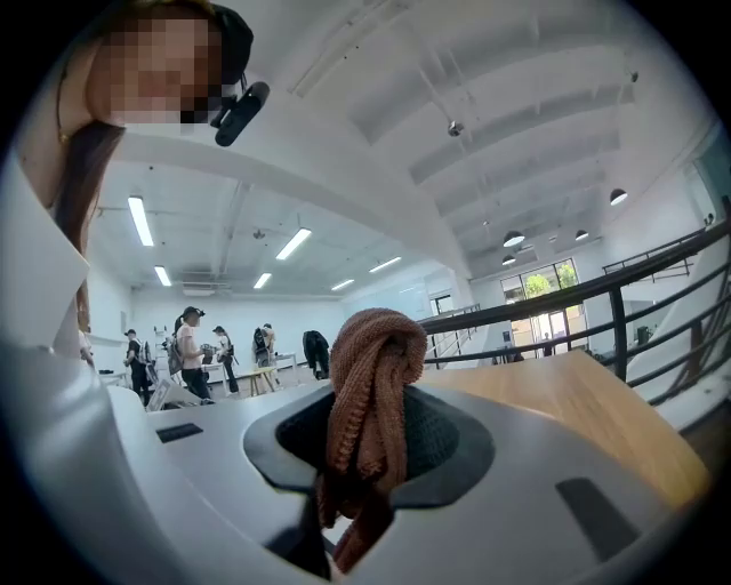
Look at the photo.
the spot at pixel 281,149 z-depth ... 1.04 meters
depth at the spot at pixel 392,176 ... 2.62 meters
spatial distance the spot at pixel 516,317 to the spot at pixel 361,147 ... 2.71 meters
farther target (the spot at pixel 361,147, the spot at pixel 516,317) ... the spot at pixel 361,147
